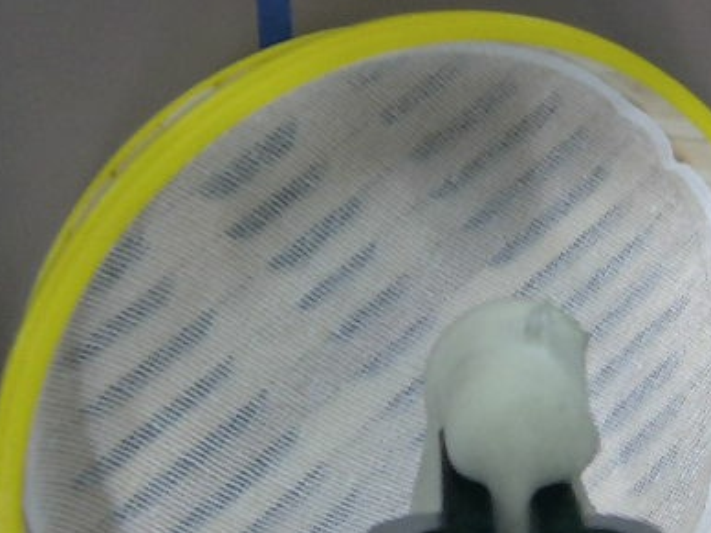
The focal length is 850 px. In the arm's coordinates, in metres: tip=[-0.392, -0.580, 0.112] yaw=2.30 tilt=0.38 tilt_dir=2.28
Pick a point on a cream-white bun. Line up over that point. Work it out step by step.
Cream-white bun: at (508, 398)
Going straight down, the gripper lands at: (352, 337)
Error right in the picture: about -0.003 m
Error up in the picture: about 0.020 m (measured parallel to the ground, though from here the point appears below the landing spot)
Picture right, in the arm's axes = (cos(yaw), sin(yaw)) = (cos(2.30), sin(2.30)) = (-0.666, 0.746)
Picture up, in the arm's axes = (-sin(yaw), cos(yaw)) = (-0.746, -0.666)
Move = error right * picture right + error up * picture up = -0.003 * (-0.666, 0.746) + 0.020 * (-0.746, -0.666) = (-0.013, -0.016) m
Goal = tip + move = (-0.392, -0.580) + (-0.013, -0.016) = (-0.405, -0.596) m
Length of the move = sqrt((-0.013)^2 + (-0.016)^2) = 0.021 m
Lined up before moving (within 0.02 m)? 0.021 >= 0.02, so no
